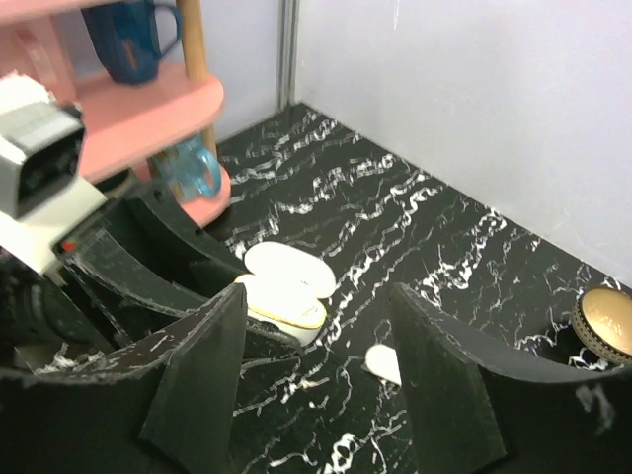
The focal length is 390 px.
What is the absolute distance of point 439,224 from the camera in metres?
0.694

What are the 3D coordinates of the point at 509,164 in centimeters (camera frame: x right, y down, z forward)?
(33.1, -13.4, 67.2)

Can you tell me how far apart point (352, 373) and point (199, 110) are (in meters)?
0.394

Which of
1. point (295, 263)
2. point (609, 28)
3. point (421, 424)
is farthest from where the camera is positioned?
point (609, 28)

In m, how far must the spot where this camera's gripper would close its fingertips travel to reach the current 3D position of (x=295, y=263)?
0.068

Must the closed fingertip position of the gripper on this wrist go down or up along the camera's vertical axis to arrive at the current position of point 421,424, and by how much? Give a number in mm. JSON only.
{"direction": "down", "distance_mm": 31}

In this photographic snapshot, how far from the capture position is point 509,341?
21.74 inches

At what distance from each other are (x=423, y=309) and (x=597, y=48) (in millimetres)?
588

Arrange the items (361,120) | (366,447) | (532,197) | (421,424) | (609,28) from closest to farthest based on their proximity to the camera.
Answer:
1. (421,424)
2. (366,447)
3. (609,28)
4. (532,197)
5. (361,120)

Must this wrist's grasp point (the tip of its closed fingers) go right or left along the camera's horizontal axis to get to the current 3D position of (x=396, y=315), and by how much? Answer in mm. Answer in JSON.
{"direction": "right", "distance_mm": 29}

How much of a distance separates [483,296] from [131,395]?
0.612 m

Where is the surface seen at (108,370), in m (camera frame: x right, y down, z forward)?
(-0.038, 0.024, 0.070)

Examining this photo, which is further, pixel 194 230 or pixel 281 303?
pixel 194 230

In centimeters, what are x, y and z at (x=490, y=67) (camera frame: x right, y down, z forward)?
(26.9, -27.4, 60.5)

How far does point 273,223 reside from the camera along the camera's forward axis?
2.136 ft

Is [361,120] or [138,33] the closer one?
[138,33]

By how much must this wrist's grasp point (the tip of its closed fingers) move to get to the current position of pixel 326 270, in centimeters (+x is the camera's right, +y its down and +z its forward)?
(0.5, -0.3, 6.8)

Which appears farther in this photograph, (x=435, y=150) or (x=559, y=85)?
(x=435, y=150)

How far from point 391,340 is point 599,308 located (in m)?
0.308

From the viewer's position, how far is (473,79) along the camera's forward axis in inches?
24.81

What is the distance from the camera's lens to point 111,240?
186 mm

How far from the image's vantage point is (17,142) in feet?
0.503

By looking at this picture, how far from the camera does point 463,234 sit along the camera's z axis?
684mm

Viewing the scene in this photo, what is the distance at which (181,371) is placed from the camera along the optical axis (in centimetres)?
8.3

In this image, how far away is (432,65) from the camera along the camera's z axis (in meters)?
0.664

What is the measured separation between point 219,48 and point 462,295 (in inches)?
24.01

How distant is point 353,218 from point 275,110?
0.374m
